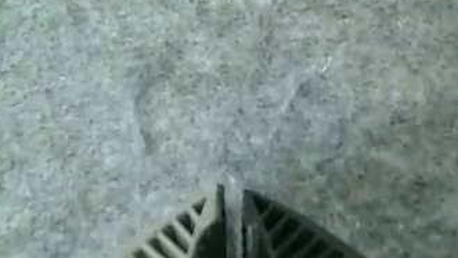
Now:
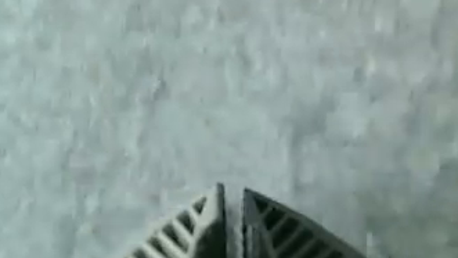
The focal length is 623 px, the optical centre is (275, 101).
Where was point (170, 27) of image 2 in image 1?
out of view
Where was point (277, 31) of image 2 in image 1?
out of view
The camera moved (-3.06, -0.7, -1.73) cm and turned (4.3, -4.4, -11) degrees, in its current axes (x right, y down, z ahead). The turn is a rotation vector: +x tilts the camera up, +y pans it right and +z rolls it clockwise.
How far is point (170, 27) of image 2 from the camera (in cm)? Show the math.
Match in image 1: out of view, so can't triangulate
Estimated depth: about 22.7 cm
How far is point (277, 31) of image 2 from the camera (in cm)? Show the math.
Match in image 1: out of view, so can't triangulate
Estimated depth: about 22.1 cm
